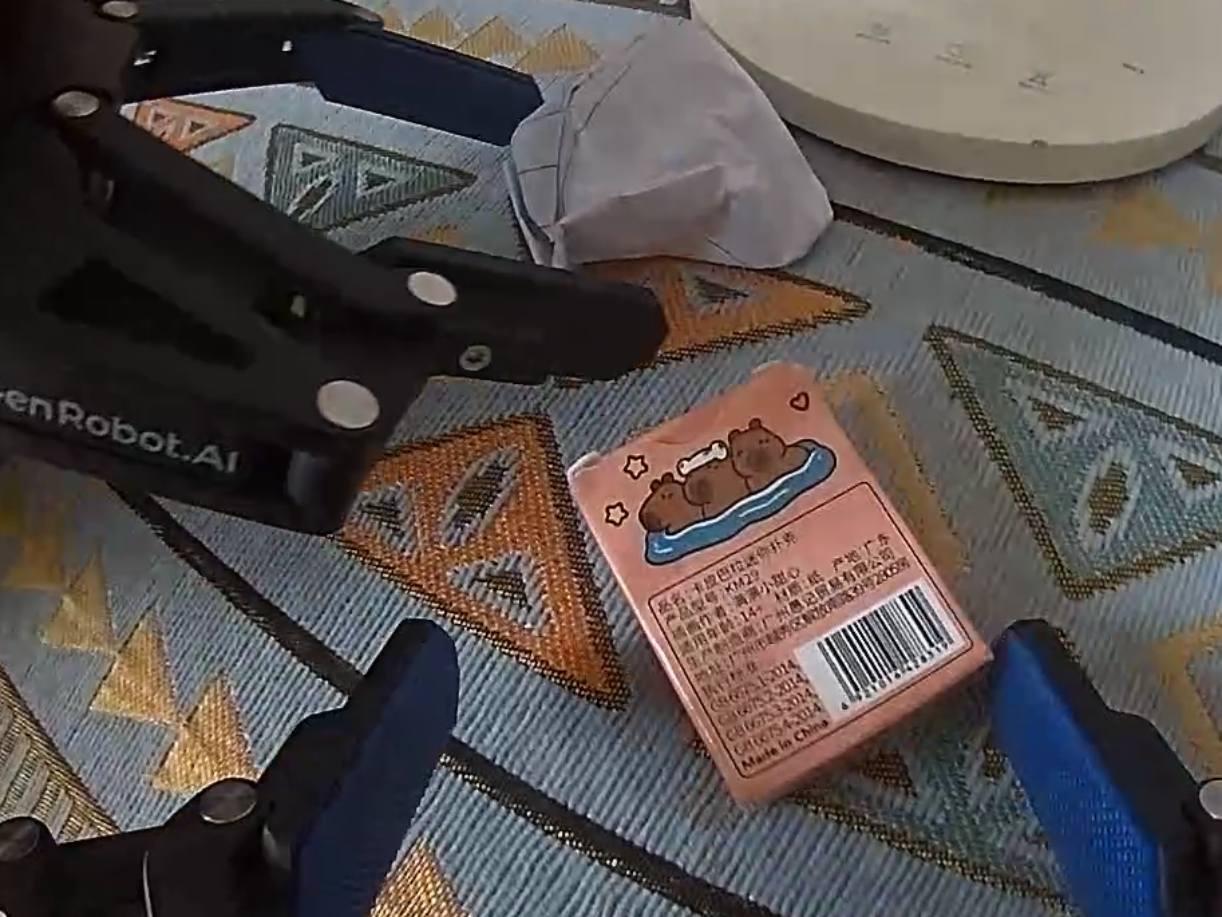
Q: With the gripper opened to 3 inches, will the pink card box fit between the fingers?
A: Yes
Q: Quick one: depth of the pink card box? Tell me briefly.
A: Roughly 4.5 inches from the viewpoint.
